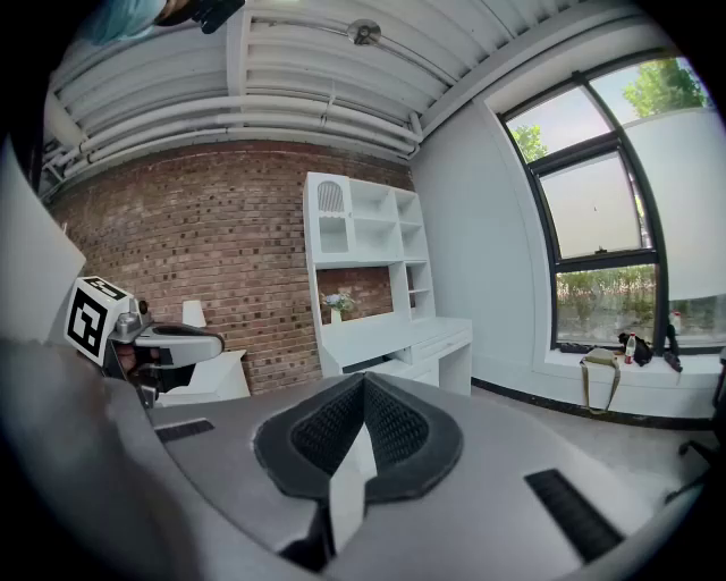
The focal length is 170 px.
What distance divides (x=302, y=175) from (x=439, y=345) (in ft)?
5.72

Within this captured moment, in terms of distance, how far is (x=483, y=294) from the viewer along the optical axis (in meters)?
1.30

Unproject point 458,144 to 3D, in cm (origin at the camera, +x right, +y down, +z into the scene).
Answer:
(93.0, -139.1, 125.8)

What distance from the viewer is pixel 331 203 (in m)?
1.11

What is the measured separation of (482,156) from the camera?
1092mm

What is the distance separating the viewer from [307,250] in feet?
3.85

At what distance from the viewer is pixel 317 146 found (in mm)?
1415

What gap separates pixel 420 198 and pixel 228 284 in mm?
2091

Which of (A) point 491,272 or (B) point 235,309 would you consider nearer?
(B) point 235,309

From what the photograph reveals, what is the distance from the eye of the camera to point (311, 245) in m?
1.03

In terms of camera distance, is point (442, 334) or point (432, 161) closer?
point (442, 334)

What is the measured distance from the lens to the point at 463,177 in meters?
1.31

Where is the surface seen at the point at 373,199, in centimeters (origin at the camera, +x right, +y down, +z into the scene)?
(9.4, -82.1, 149.9)

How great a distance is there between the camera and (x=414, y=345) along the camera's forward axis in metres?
0.89

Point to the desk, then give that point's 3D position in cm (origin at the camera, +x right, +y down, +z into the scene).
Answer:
(397, 336), at (21.4, 31.5, 104.8)

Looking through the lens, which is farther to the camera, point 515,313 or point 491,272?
point 491,272

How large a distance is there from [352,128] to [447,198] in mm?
1138

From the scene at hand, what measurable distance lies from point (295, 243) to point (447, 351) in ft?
4.45
